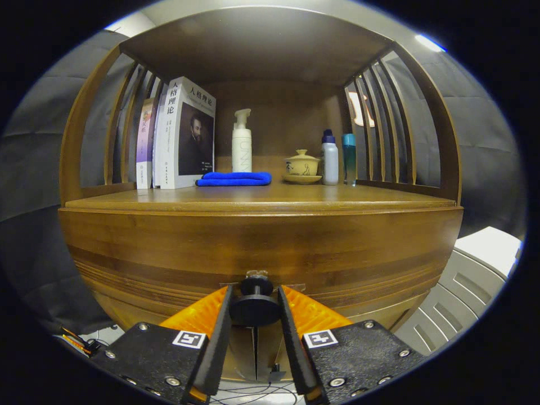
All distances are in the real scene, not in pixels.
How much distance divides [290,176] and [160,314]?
351mm

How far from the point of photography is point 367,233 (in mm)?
146

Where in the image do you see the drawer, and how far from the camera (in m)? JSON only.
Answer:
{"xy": [258, 252], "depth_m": 0.140}

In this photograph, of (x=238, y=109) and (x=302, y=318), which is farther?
(x=238, y=109)

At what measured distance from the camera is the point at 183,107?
0.28m

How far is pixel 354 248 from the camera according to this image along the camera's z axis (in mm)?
147

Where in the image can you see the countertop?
(261,197)

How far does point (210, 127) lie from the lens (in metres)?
0.40

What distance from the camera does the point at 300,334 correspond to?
0.219 feet

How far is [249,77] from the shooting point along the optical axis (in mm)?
422

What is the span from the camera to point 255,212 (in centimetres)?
13.9

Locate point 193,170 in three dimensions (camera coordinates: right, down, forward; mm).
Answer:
(-150, -75, 340)

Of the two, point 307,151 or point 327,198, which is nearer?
point 327,198

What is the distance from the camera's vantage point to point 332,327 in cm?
6.9

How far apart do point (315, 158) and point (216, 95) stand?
359 mm

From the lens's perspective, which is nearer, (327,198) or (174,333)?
(174,333)

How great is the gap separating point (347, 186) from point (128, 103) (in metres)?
0.51

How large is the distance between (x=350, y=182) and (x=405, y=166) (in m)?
0.16

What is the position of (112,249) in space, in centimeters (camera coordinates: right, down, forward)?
(-16.0, 5.4, 13.1)
